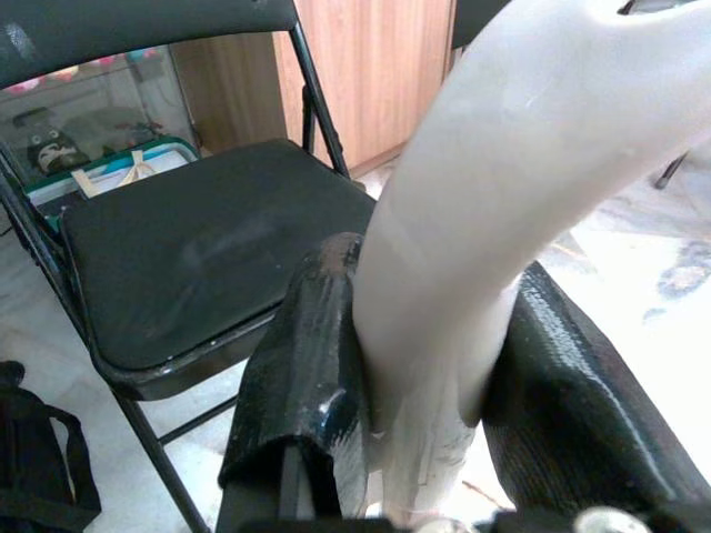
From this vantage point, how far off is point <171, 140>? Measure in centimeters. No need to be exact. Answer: 106
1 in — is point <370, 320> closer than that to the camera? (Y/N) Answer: N
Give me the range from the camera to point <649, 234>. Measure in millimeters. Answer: 1192
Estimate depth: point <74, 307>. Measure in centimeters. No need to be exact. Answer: 50
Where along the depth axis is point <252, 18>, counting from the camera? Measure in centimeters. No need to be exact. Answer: 61
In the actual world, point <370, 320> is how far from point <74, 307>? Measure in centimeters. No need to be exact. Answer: 54
